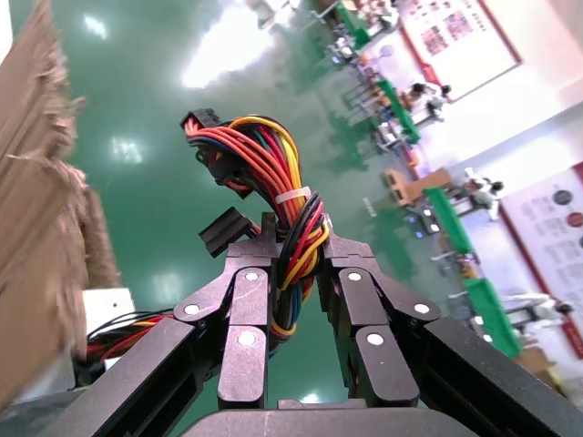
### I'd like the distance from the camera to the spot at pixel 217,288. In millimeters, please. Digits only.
109

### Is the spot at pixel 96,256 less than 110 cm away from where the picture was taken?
Yes

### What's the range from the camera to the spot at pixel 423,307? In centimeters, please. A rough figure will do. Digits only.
10

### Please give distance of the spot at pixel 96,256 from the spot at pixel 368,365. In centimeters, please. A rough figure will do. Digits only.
47

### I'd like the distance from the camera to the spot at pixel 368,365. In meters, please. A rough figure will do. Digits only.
0.08

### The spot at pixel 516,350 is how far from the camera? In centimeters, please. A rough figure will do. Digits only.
555

